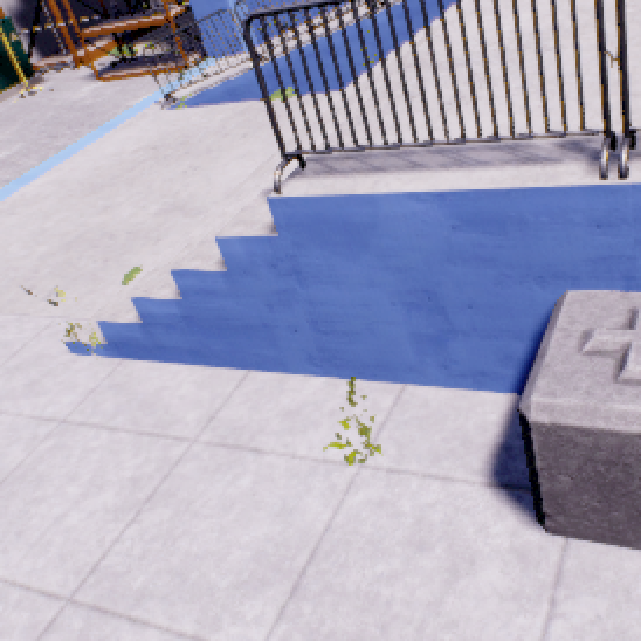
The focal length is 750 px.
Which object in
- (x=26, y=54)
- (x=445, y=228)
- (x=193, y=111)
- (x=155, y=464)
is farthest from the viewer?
(x=26, y=54)

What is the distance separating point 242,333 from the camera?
5.37 metres

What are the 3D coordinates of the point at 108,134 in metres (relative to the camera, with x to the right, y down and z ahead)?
(-3.49, -3.10, 12.62)

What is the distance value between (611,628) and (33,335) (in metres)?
5.54

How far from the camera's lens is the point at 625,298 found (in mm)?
3689

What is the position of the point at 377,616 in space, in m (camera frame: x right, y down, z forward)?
(0.28, 1.41, 3.57)

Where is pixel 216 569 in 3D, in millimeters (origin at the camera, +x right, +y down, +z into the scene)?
(-549, 1343, 4089)

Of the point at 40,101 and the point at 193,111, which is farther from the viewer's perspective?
the point at 40,101

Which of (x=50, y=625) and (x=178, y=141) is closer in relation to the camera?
(x=50, y=625)

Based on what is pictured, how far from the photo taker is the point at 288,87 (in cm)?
1148

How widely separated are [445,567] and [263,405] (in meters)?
1.90

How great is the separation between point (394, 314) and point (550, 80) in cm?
192

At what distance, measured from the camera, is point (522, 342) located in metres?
4.31

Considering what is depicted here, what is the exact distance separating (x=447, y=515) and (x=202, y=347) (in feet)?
8.07

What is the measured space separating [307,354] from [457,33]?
3.30m

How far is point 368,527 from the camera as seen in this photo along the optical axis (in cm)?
403

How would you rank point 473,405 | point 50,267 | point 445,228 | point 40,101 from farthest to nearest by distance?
point 40,101, point 50,267, point 473,405, point 445,228

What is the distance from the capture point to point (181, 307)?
5.49 m

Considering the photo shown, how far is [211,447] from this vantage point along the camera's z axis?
4950mm

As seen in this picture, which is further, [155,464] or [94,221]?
[94,221]

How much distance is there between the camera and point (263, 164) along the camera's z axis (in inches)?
344

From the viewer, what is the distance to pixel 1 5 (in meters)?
18.9

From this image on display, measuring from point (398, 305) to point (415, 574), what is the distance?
1599 millimetres
